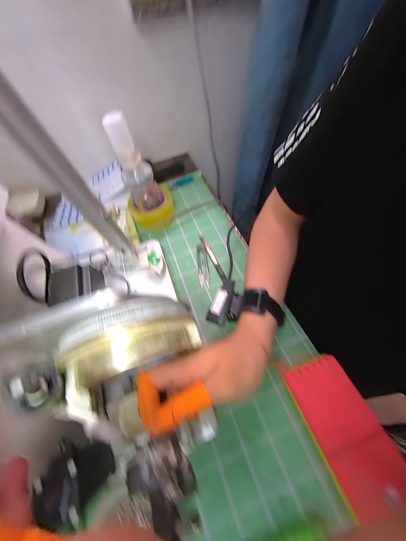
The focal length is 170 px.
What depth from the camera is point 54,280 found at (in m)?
0.238

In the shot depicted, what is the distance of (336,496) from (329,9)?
0.788 m

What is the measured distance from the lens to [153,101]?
0.458 m

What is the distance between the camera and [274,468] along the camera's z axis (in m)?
0.229

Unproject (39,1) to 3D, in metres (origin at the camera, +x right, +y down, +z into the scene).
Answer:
(-0.268, -0.441, 0.282)

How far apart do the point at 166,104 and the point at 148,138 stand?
9.7 centimetres

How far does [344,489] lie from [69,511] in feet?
0.938

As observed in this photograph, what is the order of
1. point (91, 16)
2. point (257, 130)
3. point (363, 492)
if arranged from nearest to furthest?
point (363, 492)
point (91, 16)
point (257, 130)

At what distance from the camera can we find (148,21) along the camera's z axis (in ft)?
1.018

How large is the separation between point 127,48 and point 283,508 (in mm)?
818

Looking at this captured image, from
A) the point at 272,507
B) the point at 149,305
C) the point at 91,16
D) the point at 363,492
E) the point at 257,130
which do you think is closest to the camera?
the point at 149,305

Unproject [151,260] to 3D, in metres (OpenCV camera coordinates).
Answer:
(-0.096, -0.018, 0.324)

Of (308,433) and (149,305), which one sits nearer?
(149,305)

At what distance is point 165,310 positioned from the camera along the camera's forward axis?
0.469ft

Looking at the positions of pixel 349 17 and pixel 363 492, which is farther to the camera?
pixel 349 17

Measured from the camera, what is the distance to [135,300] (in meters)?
0.131

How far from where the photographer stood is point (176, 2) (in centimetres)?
29.6

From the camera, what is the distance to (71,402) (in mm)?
124

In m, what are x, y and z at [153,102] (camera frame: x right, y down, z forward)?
(-0.133, -0.448, 0.460)

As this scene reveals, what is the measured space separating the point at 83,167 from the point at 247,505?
2.489ft

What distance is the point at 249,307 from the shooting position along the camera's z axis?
217 millimetres

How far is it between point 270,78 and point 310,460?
2.236 feet

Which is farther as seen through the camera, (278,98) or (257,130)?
(257,130)
